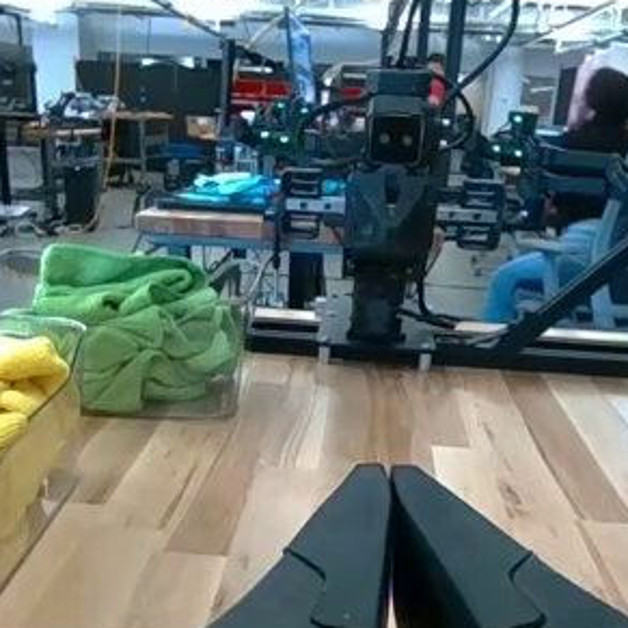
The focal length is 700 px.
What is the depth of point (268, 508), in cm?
46.8
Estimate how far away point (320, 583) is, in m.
0.067
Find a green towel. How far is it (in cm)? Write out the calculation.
Location: (165, 342)
Opposite edges: (126, 410), (146, 258)
Size in the image = sqrt((146 - 126)^2 + (410 - 258)^2) = 153 px
Actual size ≈ 13.2 cm
Distance = focal length * actual size / size in the image = 700 * 13.2 / 153 = 60.4 cm
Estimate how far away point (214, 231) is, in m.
1.831
